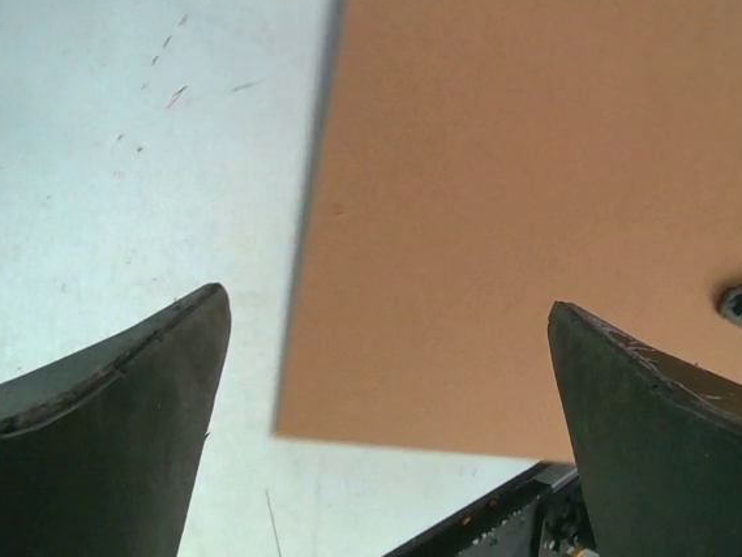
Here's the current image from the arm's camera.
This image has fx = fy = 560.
Along the tool axis, the brown backing board seen at <604, 81> sits beyond the tool tip by 170 millimetres.
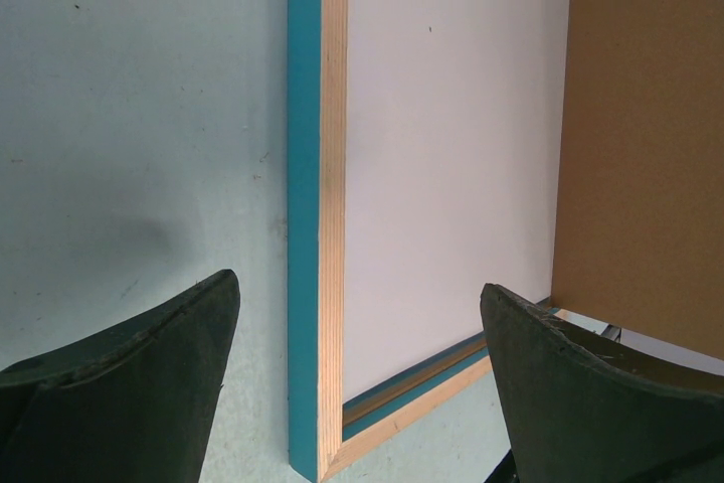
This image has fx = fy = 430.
Along the tool axis, the brown backing board seen at <669, 266> sits beyond the tool tip by 117 millimetres.
